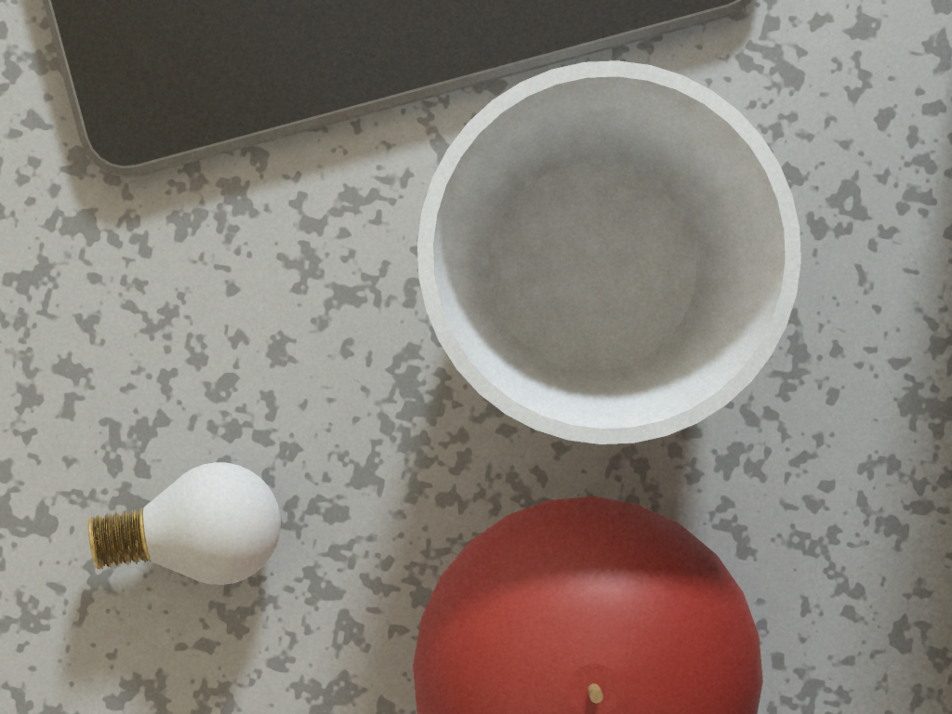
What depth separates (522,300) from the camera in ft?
1.909

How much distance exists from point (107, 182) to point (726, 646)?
0.171 metres

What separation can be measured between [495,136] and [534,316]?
70 millimetres

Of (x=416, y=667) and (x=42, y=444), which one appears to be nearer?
(x=416, y=667)

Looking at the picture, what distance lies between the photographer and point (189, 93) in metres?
0.578

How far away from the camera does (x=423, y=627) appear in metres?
0.545

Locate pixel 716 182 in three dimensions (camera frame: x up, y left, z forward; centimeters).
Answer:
(3.5, -4.9, 54.5)

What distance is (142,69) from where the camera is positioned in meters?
0.578

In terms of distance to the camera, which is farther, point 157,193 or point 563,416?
point 157,193

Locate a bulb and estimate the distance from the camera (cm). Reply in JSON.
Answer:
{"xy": [196, 527], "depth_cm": 56.0}

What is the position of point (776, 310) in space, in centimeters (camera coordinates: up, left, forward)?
(0.9, -5.7, 51.0)

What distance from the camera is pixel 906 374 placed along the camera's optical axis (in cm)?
58.6

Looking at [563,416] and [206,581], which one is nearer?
[563,416]

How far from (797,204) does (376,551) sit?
11.9cm

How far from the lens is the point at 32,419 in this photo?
0.586 metres

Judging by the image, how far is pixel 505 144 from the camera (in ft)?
1.752

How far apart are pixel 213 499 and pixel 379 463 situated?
0.043m

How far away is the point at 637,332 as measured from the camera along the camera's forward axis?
58.2 cm
